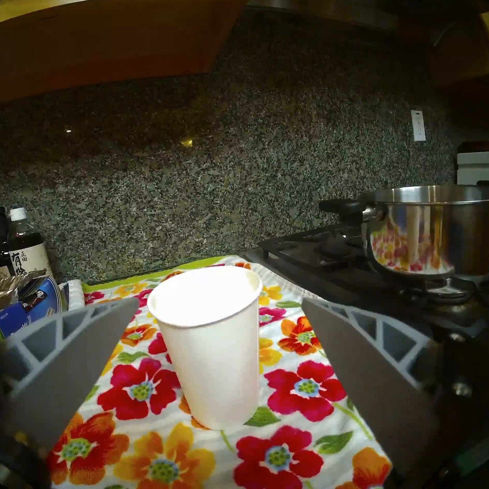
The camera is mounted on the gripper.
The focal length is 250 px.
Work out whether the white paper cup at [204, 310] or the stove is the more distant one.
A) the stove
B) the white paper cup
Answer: A)
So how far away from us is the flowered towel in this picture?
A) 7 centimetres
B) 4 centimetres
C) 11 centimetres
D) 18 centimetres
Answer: D)
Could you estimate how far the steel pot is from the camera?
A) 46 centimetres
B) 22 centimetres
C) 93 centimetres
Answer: B)
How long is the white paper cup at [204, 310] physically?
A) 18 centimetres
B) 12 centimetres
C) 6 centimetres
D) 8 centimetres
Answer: B)
